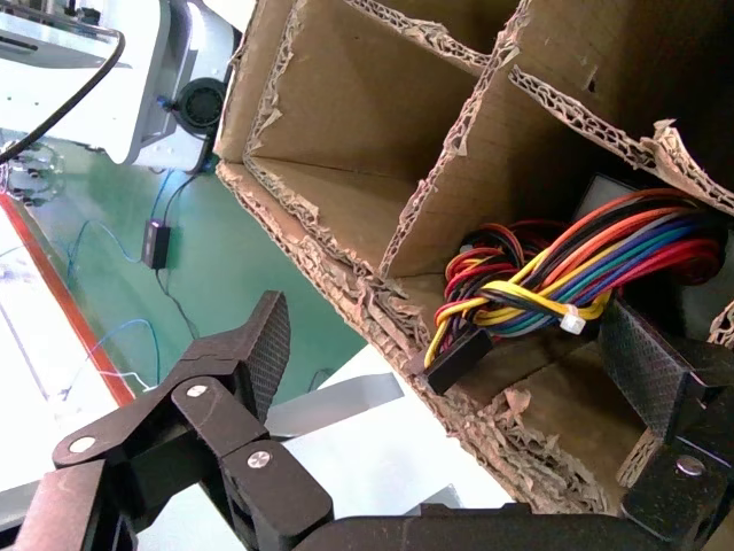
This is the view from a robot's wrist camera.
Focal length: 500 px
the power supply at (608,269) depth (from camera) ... 0.14 m
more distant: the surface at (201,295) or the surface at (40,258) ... the surface at (40,258)
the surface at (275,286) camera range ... 1.85 m
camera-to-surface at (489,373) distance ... 0.17 m
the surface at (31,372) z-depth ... 2.86 m
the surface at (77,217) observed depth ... 3.14 m
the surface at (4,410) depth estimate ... 2.65 m
